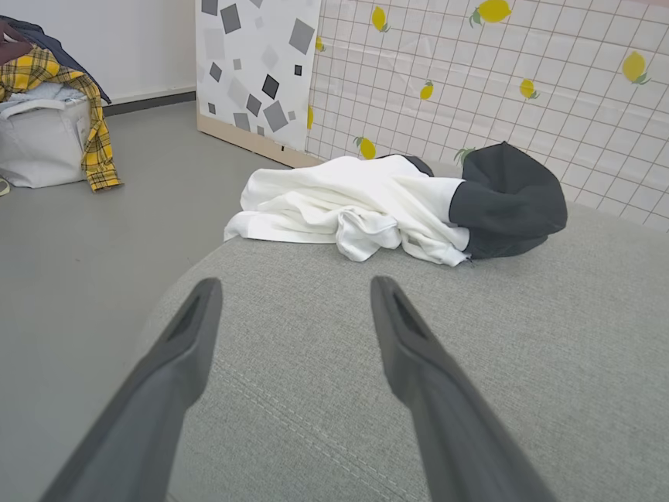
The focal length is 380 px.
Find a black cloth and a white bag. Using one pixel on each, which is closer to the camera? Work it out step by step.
Black cloth: at (507, 203), depth ≈ 30.1 cm
White bag: at (39, 128), depth ≈ 103.9 cm
Compare the depths: 30.1 < 103.9
Closer to the camera: black cloth
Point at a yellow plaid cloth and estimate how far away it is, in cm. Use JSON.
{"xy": [32, 70], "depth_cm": 98.5}
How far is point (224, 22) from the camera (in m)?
1.275
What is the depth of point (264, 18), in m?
1.179
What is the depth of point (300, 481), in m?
0.229
